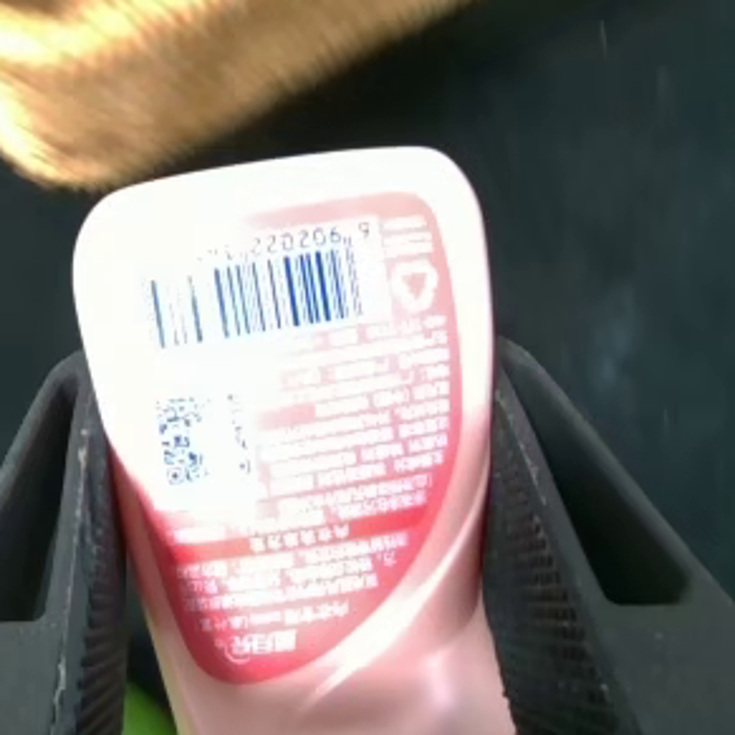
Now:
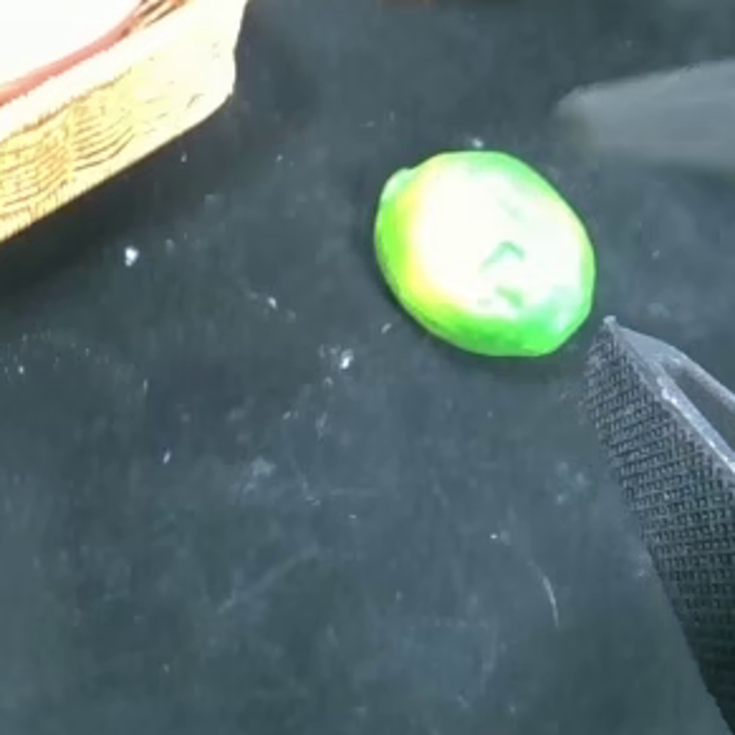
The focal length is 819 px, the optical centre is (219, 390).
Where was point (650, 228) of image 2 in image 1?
hidden
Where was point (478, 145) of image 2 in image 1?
hidden
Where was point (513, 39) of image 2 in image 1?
hidden
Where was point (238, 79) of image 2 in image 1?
out of view
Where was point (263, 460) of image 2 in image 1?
out of view
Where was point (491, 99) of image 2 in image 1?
hidden
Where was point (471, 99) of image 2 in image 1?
hidden
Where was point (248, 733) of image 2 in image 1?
out of view
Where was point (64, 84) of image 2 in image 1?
out of view
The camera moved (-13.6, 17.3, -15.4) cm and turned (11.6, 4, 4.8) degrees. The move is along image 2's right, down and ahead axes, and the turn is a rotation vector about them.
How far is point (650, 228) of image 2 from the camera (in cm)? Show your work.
Match in image 1: hidden, so can't triangulate
Estimated depth ≈ 35.1 cm
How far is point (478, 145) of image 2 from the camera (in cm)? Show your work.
Match in image 1: hidden, so can't triangulate
Estimated depth ≈ 35.1 cm
